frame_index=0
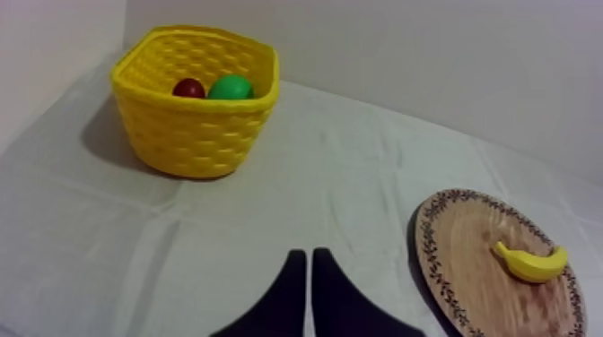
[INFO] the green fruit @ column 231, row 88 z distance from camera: 42.3 centimeters
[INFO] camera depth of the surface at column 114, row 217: 31.5 centimeters
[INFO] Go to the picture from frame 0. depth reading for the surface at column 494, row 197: 50.4 centimeters
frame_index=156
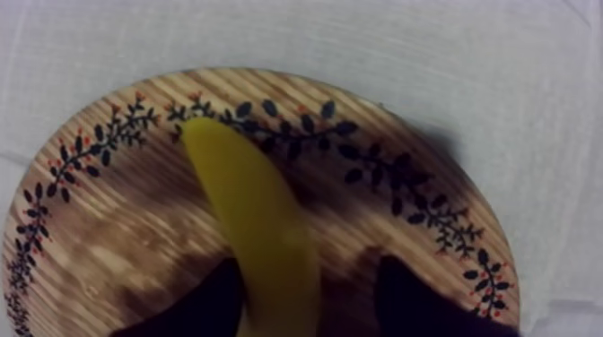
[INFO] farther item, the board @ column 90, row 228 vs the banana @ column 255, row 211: The board
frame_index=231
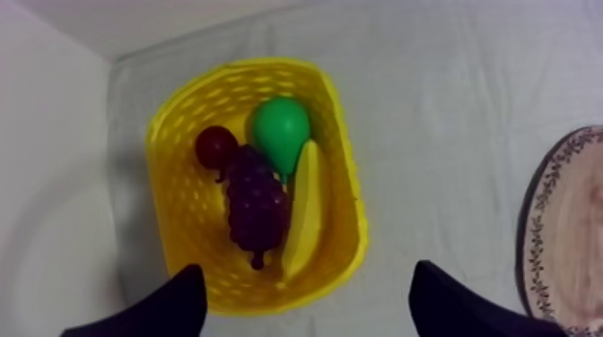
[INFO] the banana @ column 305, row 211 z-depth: 33.1 centimeters
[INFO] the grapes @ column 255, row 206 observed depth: 33.6 centimeters
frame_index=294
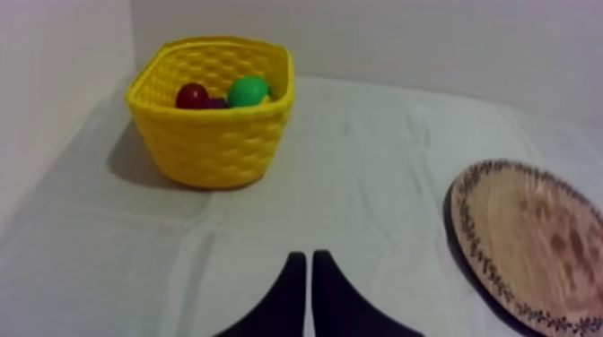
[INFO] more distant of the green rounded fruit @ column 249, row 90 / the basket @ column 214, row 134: The green rounded fruit
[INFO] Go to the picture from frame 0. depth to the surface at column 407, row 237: 38.7 centimeters
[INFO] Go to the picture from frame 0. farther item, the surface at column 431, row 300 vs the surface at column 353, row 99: The surface at column 353, row 99
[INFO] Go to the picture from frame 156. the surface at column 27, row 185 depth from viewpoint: 15.7 centimeters
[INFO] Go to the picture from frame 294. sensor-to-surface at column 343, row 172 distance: 43.1 centimeters
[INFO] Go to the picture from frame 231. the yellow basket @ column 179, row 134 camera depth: 35.0 centimeters
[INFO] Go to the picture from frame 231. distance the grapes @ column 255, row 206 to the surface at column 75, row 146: 26.3 centimeters
